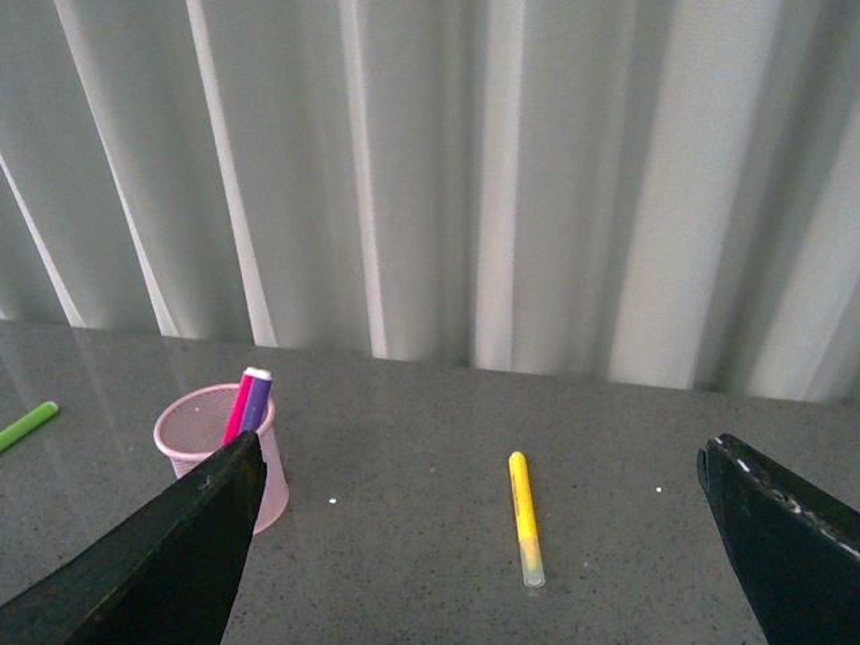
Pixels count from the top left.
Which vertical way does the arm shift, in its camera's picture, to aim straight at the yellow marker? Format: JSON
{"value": "down"}
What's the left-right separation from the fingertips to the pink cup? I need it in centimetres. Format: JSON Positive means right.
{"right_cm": -20.4}
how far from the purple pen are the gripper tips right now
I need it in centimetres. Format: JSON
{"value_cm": 35.3}
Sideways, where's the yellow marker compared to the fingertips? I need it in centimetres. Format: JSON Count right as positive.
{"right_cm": 7.0}
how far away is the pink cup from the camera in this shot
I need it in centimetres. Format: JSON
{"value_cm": 43.4}
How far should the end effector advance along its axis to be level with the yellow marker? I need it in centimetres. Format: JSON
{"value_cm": 21.7}
